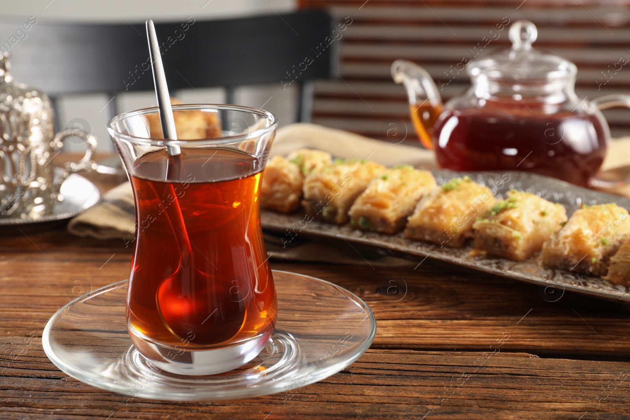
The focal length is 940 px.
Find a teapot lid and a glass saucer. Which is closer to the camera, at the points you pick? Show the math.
Teapot lid: pixel (522, 60), depth: about 54.6 cm
Glass saucer: pixel (277, 368), depth: about 31.7 cm
Depths: 31.7 < 54.6
Closer to the camera: glass saucer
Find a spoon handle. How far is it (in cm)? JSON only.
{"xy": [162, 91], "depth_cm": 31.0}
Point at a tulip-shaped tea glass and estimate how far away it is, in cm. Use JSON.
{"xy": [199, 237], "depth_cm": 31.7}
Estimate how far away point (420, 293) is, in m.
0.402
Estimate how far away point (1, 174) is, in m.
0.473
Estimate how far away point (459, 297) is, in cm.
39.8
